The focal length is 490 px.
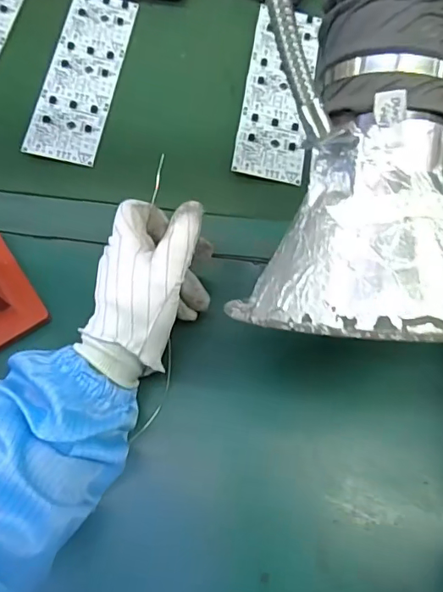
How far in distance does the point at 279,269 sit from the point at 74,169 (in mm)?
290

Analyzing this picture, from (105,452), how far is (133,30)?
451 mm

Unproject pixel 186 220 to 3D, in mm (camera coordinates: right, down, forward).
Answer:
(-25, -53, 363)

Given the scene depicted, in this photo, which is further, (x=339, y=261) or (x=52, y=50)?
(x=52, y=50)

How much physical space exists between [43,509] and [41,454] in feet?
0.115

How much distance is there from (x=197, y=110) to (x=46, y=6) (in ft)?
0.679

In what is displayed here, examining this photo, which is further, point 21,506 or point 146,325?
point 146,325

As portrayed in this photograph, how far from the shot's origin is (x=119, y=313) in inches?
13.64

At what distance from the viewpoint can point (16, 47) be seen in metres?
0.552

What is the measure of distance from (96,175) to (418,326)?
35.9 centimetres

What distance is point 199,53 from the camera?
1.817ft

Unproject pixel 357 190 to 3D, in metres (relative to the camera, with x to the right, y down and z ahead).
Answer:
(0.071, -0.054, 0.260)

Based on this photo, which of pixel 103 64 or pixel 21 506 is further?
pixel 103 64

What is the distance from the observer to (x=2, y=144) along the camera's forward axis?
19.50 inches

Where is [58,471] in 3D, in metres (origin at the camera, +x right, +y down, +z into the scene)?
(-0.108, 0.117, 0.316)

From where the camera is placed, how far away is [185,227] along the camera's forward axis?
360 mm

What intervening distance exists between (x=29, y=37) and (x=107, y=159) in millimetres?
175

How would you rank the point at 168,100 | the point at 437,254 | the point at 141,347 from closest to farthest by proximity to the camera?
the point at 437,254
the point at 141,347
the point at 168,100

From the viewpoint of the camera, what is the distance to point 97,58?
54.0 cm

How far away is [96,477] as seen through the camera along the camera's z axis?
349 mm

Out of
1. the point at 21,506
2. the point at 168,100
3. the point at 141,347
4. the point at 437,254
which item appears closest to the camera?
the point at 437,254

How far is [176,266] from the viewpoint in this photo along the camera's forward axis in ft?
1.159

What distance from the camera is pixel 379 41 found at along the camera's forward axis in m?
0.258
